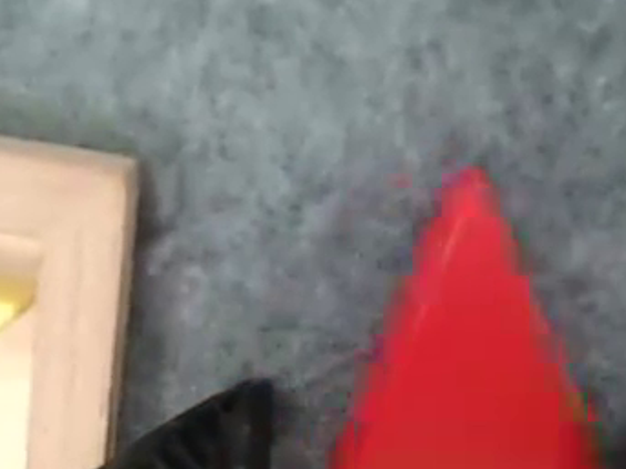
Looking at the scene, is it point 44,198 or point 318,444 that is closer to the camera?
point 44,198

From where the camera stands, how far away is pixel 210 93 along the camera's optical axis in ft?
0.343

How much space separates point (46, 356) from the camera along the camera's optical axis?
0.103 meters

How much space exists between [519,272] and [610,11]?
0.110 feet

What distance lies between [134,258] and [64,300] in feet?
0.040

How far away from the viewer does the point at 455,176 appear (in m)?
0.108

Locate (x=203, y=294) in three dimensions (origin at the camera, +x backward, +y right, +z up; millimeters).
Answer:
(-112, -15, -8)

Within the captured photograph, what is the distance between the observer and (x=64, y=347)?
103 mm

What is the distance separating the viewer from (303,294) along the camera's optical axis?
0.112 metres

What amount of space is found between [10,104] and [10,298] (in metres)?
0.024

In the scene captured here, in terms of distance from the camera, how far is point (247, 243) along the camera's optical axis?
11.0 cm

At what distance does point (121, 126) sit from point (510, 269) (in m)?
0.053

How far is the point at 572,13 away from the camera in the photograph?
4.09 inches

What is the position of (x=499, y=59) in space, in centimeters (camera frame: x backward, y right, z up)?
(-10.5, 2.3, 2.2)

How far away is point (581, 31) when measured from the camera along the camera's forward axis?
0.342 ft
